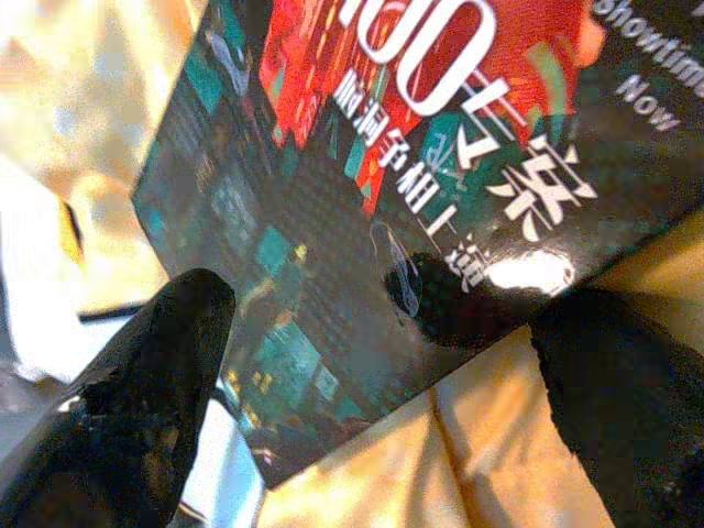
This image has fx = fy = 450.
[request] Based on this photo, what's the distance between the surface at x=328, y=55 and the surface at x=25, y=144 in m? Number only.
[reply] 0.166
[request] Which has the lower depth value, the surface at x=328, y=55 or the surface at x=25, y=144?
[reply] surface at x=328, y=55
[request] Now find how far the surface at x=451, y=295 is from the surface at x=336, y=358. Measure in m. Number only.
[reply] 0.043
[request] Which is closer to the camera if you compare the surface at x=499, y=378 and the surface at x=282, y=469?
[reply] surface at x=499, y=378
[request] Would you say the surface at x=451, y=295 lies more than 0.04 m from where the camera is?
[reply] Yep
